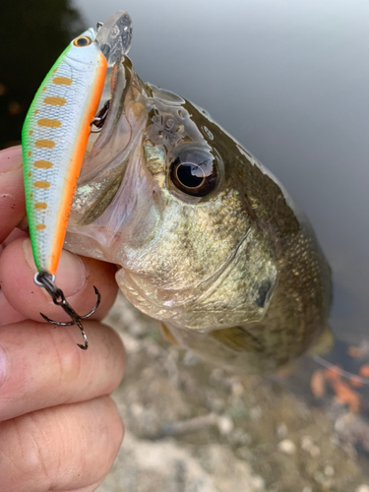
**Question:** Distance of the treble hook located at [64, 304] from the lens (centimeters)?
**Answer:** 8.1 centimeters

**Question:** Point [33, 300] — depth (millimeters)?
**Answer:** 116 millimeters

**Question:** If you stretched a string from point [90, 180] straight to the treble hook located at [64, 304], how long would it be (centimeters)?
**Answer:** 3.4 centimeters

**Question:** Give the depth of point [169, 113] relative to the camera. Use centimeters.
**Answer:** 10.9 centimeters

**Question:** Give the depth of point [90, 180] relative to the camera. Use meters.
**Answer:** 0.098 meters

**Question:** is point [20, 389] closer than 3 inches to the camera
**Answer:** no

